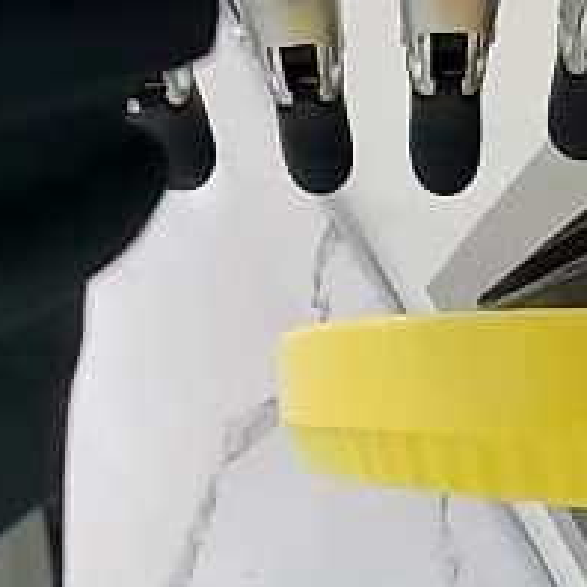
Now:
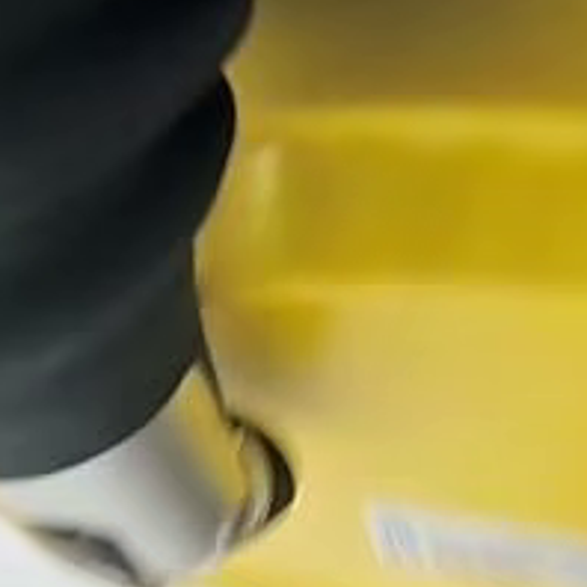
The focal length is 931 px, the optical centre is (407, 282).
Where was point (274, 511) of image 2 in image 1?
hidden
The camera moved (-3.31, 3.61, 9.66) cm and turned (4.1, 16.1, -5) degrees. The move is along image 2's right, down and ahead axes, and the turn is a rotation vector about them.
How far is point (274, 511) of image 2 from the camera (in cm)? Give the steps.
Match in image 1: hidden, so can't triangulate
Depth ≈ 13.4 cm
